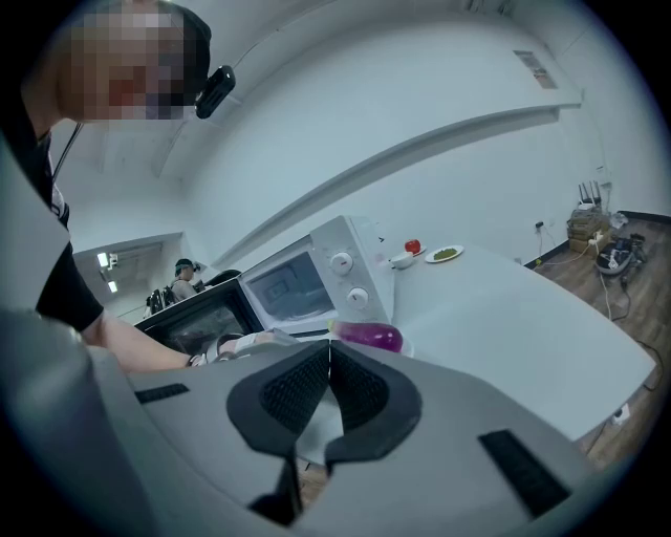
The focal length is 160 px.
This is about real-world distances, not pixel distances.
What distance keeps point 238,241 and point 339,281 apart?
188.2 centimetres

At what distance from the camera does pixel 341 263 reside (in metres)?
0.283

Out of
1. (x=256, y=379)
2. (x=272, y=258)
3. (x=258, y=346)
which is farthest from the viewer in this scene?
(x=272, y=258)

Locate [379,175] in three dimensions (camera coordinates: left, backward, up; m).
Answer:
(-0.390, -1.236, 0.753)

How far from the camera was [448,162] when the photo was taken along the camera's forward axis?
1024 millimetres

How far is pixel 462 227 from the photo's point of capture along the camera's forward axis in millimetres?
1125

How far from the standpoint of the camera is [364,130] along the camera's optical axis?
1057 mm

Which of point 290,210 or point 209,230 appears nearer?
point 290,210

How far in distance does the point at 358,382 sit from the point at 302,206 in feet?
5.301

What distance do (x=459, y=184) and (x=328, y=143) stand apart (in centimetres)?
116.8

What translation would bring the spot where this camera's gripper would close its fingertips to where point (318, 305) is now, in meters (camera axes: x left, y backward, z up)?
(0.045, -0.414, -0.090)

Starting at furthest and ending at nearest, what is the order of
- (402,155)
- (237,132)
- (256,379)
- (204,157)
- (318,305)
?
(204,157)
(237,132)
(402,155)
(318,305)
(256,379)

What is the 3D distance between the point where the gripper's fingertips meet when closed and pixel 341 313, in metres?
0.274

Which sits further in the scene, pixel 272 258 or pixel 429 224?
pixel 429 224

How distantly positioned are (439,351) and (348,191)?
4.585 ft

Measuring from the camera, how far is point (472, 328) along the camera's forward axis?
20.0cm

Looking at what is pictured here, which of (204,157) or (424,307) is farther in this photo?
(204,157)

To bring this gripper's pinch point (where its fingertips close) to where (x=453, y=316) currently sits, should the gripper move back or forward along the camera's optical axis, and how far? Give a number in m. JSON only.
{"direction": "forward", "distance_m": 0.146}

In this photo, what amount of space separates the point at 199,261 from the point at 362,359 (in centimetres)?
270.3

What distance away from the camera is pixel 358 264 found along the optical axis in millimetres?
287

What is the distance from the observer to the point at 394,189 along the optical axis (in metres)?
1.228

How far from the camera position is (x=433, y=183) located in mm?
1114

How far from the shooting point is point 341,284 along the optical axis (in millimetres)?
314

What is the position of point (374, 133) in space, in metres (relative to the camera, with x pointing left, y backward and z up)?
(-0.330, -1.042, 1.038)

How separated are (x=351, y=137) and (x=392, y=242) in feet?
3.163

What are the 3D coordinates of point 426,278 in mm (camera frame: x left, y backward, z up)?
(-290, -454, -48)

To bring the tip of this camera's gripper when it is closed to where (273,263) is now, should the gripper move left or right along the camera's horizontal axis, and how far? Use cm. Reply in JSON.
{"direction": "left", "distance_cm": 15.5}
